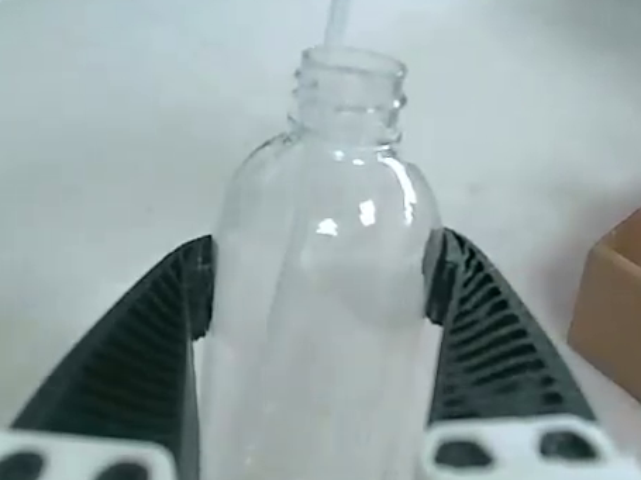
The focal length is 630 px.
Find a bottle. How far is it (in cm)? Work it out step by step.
Position in the image: (327, 235)
Opposite edges: (217, 268), (426, 288)
Apparent size = sqrt((426 - 217)^2 + (288 - 268)^2) = 210 px
Actual size ≈ 4.4 cm
Depth = focal length * actual size / apparent size = 630 * 4.4 / 210 = 13.2 cm
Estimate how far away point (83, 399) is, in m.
0.084
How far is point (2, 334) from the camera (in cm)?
26.5
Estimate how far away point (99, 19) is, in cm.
52.0
